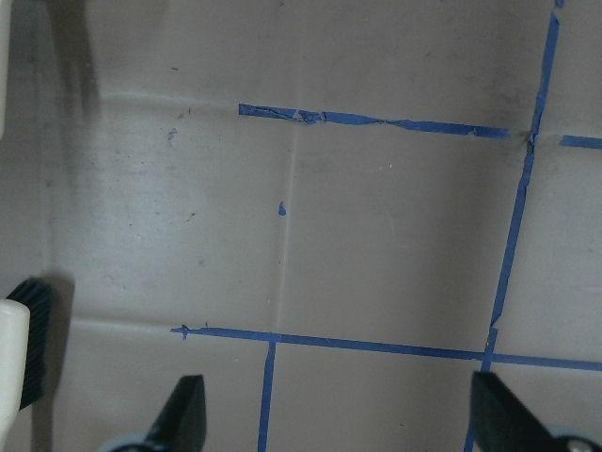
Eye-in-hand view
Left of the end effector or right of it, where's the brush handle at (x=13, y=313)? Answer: left
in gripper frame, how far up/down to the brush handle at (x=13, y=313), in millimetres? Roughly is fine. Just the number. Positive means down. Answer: 56
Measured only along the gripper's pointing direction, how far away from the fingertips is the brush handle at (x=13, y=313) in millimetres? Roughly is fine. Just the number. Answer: 257
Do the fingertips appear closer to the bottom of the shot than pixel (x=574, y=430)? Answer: no
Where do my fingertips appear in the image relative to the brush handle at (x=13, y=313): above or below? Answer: below
